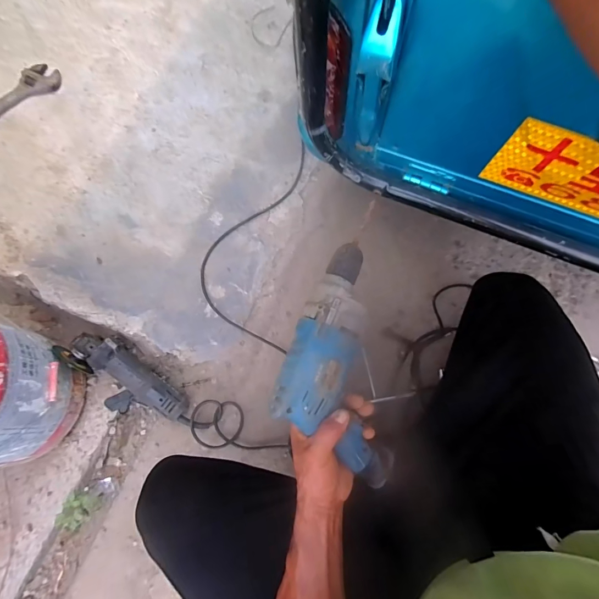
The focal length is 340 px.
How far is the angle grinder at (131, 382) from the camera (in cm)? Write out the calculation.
Opposite edges: (78, 335), (188, 424)
Physical span: about 31.4 cm
Apparent span = sqrt((188 - 78)^2 + (424 - 335)^2) = 141 px
Depth = focal length * physical span / apparent span = 340 * 31.4 / 141 = 75.7 cm
